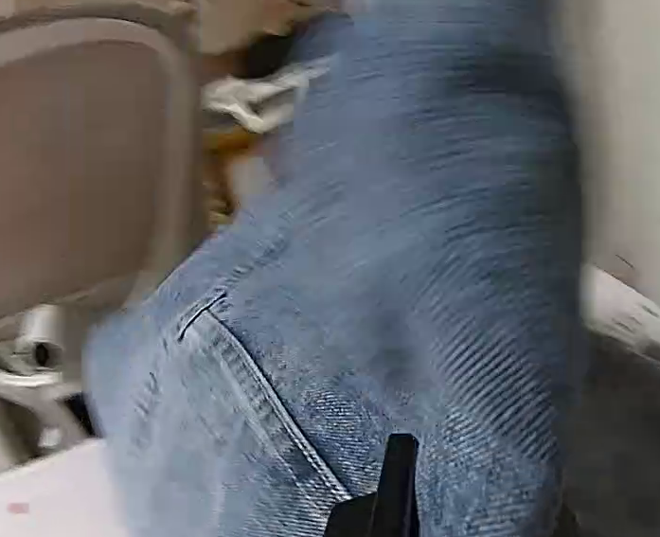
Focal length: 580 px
closer to viewer the surface at (x=432, y=525) vs the surface at (x=175, y=62):
The surface at (x=432, y=525).
the surface at (x=89, y=232) camera range:
0.583 m.
the surface at (x=6, y=400) camera depth:
0.631 m.
farther one between the surface at (x=117, y=201) and the surface at (x=88, y=506):
The surface at (x=117, y=201).
depth reading for the surface at (x=60, y=317):
0.568 m.
